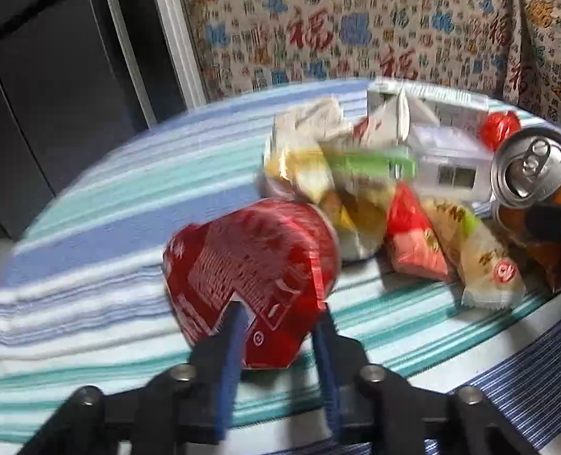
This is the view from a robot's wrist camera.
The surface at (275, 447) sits 11 centimeters from the camera.
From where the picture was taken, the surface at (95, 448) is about 5 centimeters away.
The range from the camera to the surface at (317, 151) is 16 centimeters.
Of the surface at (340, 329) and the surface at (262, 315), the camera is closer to the surface at (262, 315).
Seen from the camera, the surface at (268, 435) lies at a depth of 11 centimeters.
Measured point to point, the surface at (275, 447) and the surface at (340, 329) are 7 centimeters apart.
